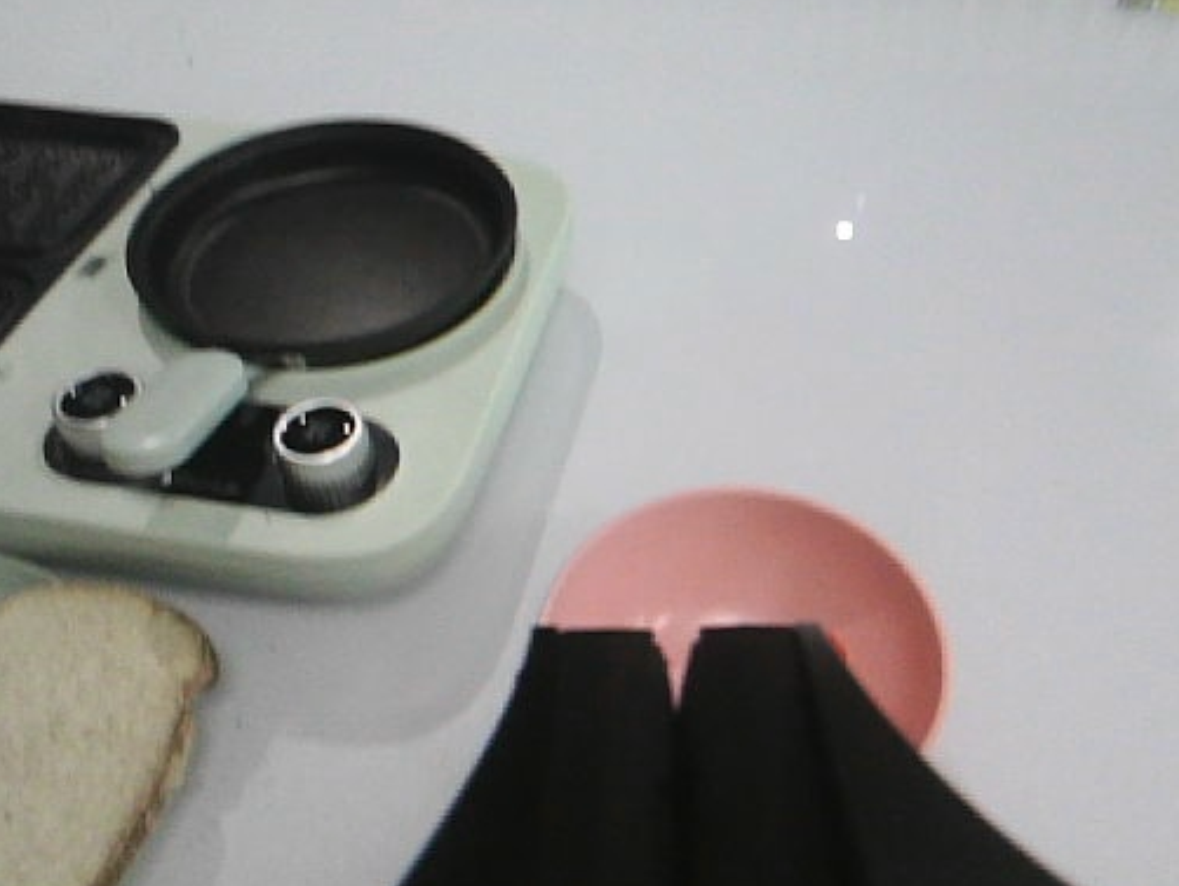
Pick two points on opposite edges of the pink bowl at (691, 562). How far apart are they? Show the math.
True size ≈ 12.8 cm
Opposite edges: (573, 558), (942, 639)
Size in the image = √((942 − 573)² + (639 − 558)²) = 378 px
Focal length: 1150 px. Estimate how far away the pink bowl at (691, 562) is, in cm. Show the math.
Depth = focal length × true size ÷ size in the image = 1150 × 12.8 ÷ 378 = 38.9 cm
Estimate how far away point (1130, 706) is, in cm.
42.7
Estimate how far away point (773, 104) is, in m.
0.718
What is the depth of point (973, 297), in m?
0.588
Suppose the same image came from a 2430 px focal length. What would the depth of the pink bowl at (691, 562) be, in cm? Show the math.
Depth = focal length × true size ÷ size in the image = 2430 × 12.8 ÷ 378 = 82.3 cm
